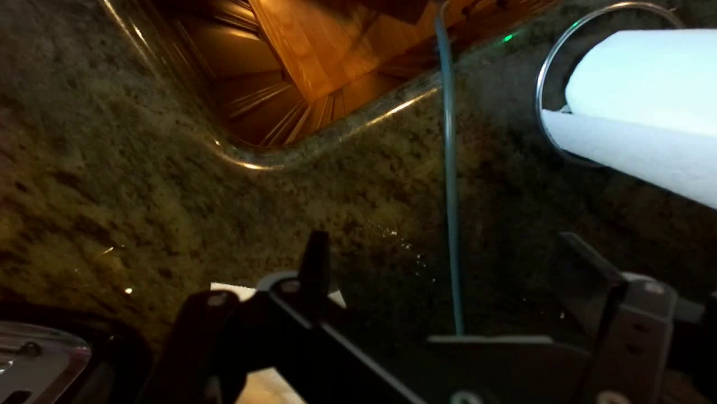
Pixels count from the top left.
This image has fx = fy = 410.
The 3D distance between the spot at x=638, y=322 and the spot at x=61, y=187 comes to 0.392 m.
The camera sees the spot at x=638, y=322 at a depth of 0.093 m.
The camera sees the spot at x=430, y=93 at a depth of 0.324 m.
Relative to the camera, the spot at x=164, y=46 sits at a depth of 0.317 m.
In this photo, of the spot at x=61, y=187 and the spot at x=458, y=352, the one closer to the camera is the spot at x=458, y=352.
